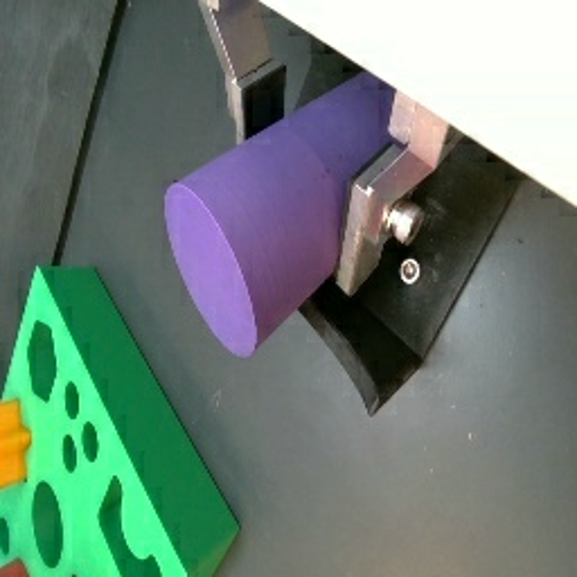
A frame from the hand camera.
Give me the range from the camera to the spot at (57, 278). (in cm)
30.0
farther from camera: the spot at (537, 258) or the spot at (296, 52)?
spot at (296, 52)
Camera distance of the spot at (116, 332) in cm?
29.7
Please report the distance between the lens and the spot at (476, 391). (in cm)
16.6
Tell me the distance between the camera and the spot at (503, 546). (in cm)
16.0
